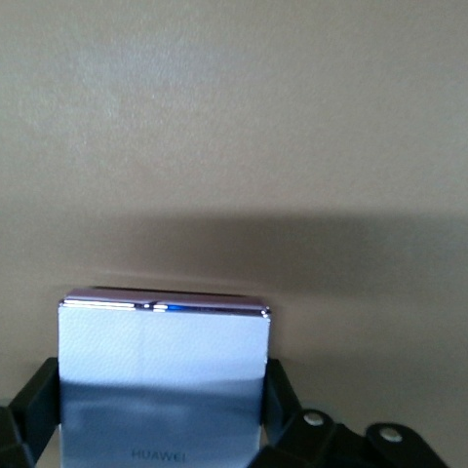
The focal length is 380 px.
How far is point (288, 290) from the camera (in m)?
0.145
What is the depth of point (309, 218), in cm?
14.1
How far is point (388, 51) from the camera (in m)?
0.130
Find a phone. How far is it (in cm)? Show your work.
Location: (162, 370)
Endpoints: (59, 377), (263, 377)
Size in the image = 263 - 59 = 204 px
Actual size: about 7.2 cm
Distance from the camera = focal length * actual size / size in the image = 380 * 7.2 / 204 = 13.4 cm
